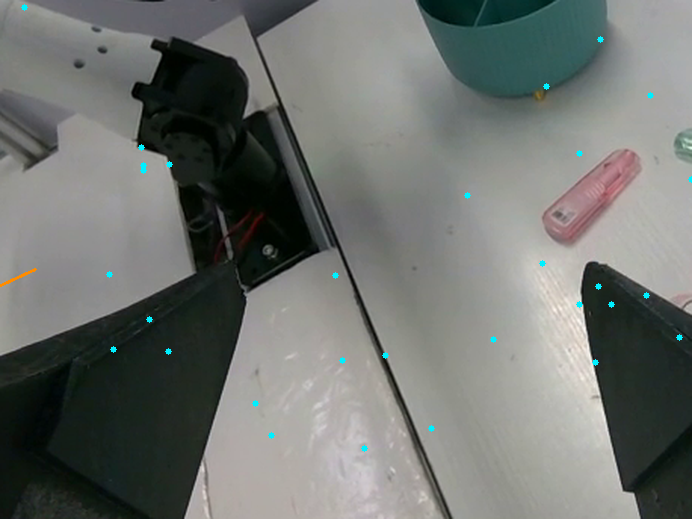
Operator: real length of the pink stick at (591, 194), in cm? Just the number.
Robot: 8.8
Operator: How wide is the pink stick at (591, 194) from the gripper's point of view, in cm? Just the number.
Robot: 2.8
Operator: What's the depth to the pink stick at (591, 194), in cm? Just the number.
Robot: 41.8
